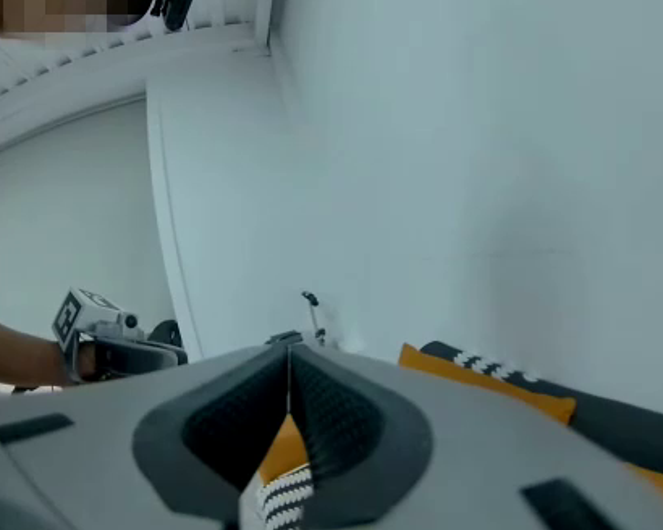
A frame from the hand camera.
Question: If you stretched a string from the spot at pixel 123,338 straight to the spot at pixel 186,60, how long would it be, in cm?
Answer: It comes to 201.2 cm.

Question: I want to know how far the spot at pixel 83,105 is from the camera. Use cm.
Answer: Roughly 104.8 cm from the viewpoint.

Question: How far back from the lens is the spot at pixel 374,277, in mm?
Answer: Estimated at 1071 mm.

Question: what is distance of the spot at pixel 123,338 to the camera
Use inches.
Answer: About 9.4 in from the camera.

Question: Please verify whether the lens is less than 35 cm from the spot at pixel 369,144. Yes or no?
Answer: no

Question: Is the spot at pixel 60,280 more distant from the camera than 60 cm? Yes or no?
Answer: yes

